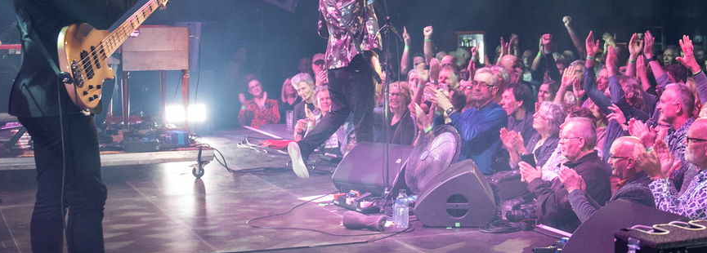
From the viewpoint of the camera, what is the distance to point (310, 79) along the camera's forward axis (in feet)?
33.3

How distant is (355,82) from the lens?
7.16m

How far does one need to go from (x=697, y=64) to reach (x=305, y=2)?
256 inches

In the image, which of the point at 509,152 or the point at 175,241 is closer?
the point at 175,241

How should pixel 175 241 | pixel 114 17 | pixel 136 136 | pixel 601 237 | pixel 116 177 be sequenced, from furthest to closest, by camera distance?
pixel 136 136 > pixel 116 177 > pixel 175 241 > pixel 601 237 > pixel 114 17

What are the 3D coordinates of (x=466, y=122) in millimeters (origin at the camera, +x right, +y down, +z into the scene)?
(804, -29, 6603)

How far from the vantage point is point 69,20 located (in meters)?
3.35

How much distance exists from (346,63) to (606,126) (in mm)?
2014

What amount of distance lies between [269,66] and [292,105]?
113 centimetres

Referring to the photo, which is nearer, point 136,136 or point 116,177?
point 116,177

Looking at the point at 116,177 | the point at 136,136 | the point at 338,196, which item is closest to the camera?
the point at 338,196

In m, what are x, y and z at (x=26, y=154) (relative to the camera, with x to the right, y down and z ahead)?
(-3.11, 0.27, 8.67)

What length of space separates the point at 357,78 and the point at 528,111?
138 centimetres

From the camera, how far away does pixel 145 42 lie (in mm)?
9434

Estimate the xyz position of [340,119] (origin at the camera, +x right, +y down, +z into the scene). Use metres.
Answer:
(-0.11, -0.06, 7.35)

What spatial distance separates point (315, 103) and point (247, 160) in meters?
1.09

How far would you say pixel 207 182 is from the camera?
24.9ft

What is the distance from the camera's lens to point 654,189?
487 cm

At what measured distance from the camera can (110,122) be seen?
9942 millimetres

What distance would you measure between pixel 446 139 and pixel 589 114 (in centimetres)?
96

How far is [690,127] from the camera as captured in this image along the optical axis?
15.1ft

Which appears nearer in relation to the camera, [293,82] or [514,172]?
[514,172]

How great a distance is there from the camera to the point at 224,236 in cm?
550
